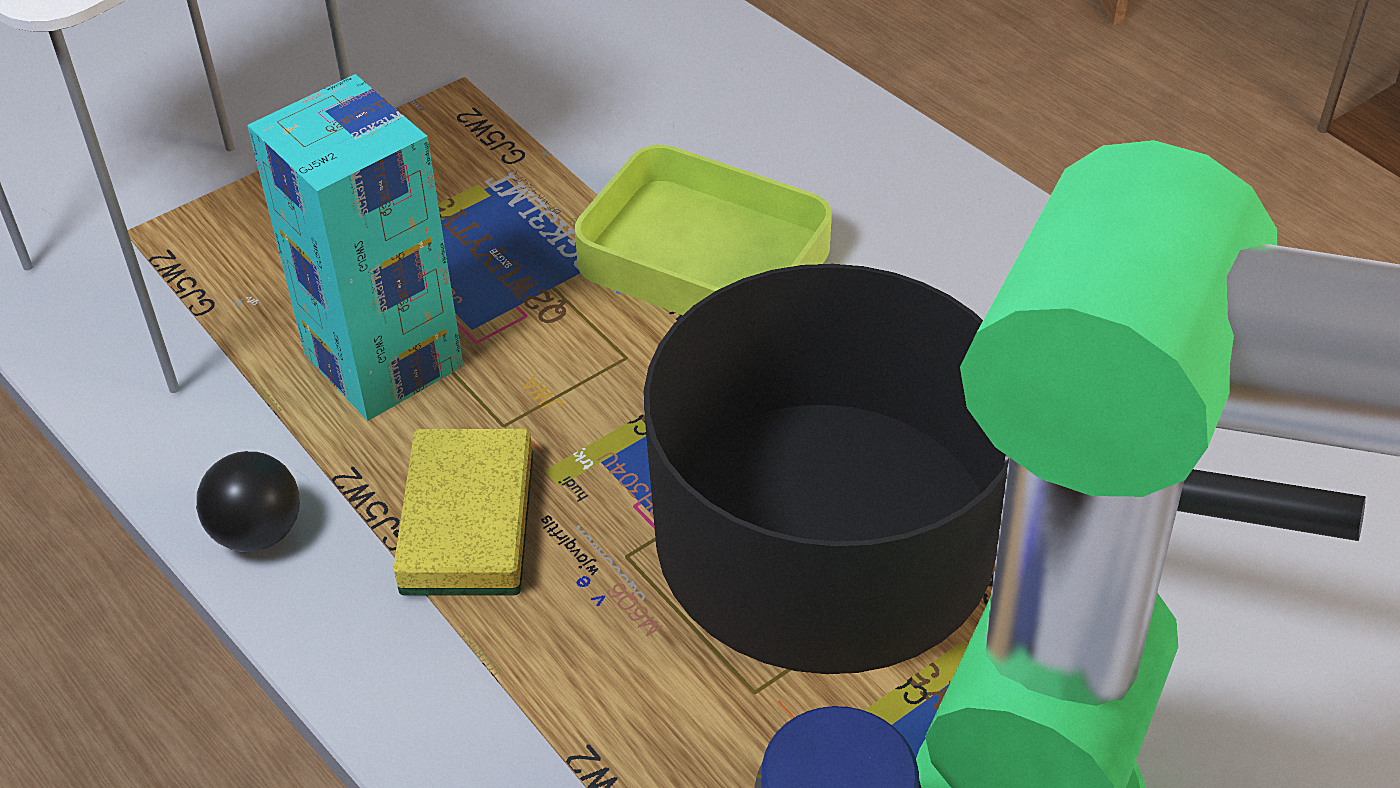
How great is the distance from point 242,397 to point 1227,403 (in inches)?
26.43

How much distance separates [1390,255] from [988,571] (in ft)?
4.33

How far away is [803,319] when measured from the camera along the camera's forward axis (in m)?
1.03

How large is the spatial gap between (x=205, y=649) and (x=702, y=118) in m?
0.80

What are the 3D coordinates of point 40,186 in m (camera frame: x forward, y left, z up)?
(1.240, 0.455, 0.143)

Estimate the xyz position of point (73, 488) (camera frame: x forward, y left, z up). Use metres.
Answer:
(1.876, 0.654, -0.099)

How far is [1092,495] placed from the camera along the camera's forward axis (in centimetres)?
63.8

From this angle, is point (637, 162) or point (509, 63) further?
point (509, 63)

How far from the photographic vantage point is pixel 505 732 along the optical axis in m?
0.94

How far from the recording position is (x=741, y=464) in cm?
105.4

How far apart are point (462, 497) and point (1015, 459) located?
0.45 meters

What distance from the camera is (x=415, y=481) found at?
3.351 ft

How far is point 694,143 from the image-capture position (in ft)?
4.15

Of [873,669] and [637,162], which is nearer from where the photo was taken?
[873,669]

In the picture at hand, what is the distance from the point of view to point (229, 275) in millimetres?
1174

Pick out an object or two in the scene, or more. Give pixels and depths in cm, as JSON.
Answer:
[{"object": "tray", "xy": [694, 228], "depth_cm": 119.5}, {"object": "pot", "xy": [851, 457], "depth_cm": 105.7}]

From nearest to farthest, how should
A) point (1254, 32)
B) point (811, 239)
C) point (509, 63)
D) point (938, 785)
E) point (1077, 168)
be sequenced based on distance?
point (1077, 168)
point (938, 785)
point (811, 239)
point (509, 63)
point (1254, 32)

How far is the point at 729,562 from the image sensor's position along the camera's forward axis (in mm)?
912
